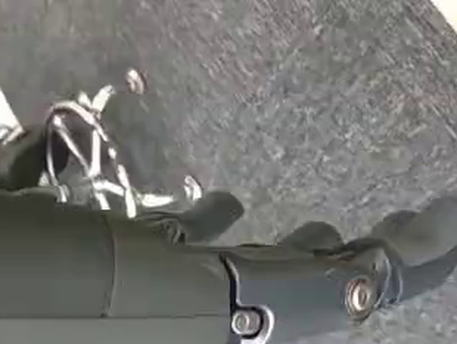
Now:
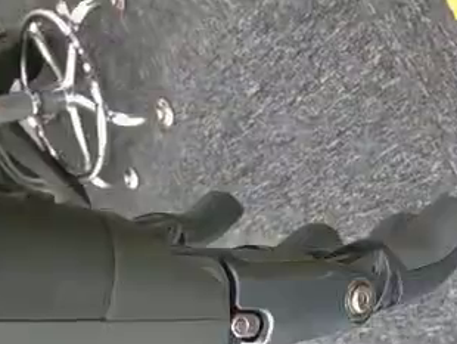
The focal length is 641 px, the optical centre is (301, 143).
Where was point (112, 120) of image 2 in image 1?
[141, 202]
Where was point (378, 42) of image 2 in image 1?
[399, 91]
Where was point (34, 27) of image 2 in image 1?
[58, 120]
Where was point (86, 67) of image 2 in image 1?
[111, 152]
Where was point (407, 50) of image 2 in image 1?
[430, 95]
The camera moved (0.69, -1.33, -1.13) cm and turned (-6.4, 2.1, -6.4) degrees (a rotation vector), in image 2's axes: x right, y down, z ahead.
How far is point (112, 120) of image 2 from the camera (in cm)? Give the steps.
Same point in image 1: (141, 202)
Lens distortion: small
Without the rotation = (141, 202) rotated by (6.4, -2.1, 6.4) degrees = (115, 111)
Parallax in y = 111 - 120 = -9 px, too small to triangulate
Depth ≈ 112.8 cm
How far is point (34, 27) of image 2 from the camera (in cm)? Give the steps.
Same point in image 1: (58, 120)
Lens distortion: small
Without the rotation = (58, 120) rotated by (6.4, -2.1, 6.4) degrees = (36, 18)
Parallax in y = 18 - 27 = -9 px, too small to triangulate
Depth ≈ 115.5 cm
